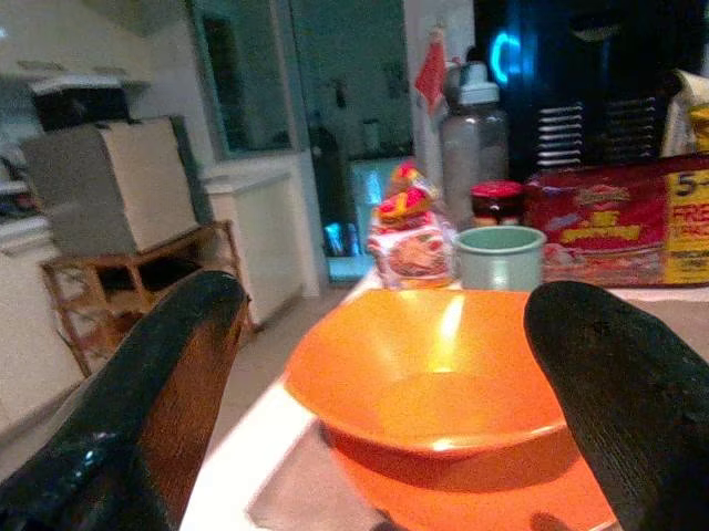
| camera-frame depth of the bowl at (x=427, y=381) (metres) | 0.326 |
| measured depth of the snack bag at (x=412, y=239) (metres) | 0.516 |
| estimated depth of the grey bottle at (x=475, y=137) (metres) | 0.572 |
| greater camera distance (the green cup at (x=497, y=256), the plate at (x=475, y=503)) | green cup |
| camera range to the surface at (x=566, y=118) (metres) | 0.616 |
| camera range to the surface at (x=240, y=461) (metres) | 0.292 |
